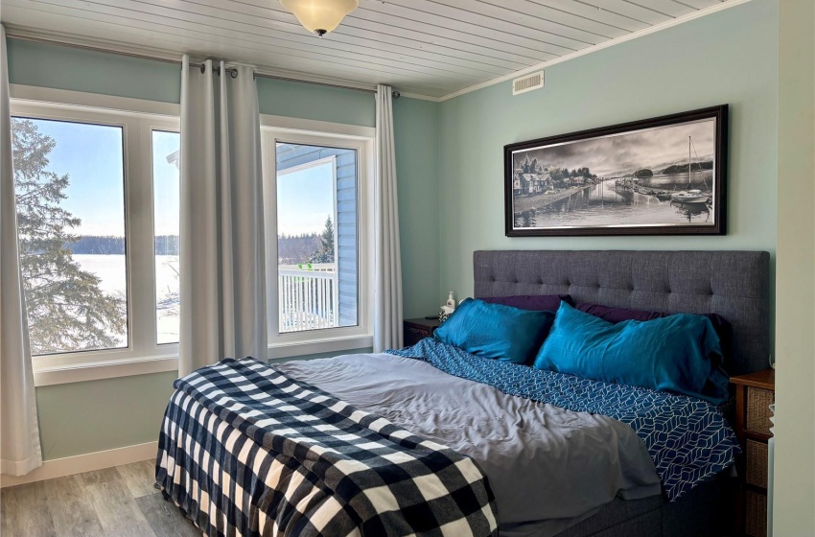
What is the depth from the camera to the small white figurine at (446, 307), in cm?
472.3
